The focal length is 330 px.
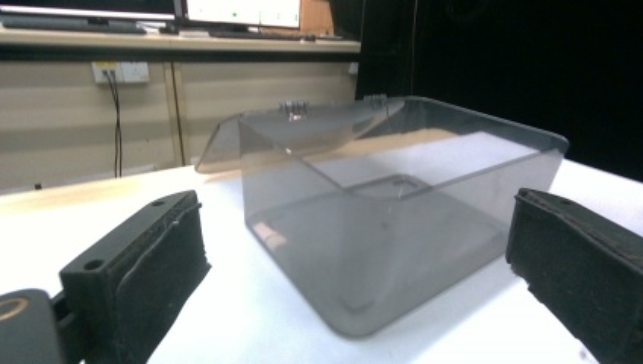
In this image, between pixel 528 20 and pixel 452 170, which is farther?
pixel 528 20

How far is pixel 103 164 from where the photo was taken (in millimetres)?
1254

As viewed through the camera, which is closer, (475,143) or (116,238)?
(116,238)

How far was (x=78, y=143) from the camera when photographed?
3.870ft

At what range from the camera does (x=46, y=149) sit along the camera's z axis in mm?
1138

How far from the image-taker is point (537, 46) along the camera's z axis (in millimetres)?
1157

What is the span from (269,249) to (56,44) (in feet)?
2.93

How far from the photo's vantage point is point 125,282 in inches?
2.41

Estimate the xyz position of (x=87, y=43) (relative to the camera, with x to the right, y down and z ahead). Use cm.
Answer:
(-59.9, -35.5, 83.3)

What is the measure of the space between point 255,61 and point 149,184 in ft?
2.61

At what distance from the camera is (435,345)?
0.656 feet

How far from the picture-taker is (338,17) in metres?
2.02

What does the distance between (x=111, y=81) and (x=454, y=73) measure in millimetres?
1358

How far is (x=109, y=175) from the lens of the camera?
1.28 m

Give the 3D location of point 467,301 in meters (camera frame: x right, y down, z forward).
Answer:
(0.104, 0.085, 0.234)

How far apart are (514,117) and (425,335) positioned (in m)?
1.31

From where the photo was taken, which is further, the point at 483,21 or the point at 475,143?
the point at 483,21

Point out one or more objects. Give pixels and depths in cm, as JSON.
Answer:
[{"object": "box", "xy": [395, 205], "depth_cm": 16.2}]
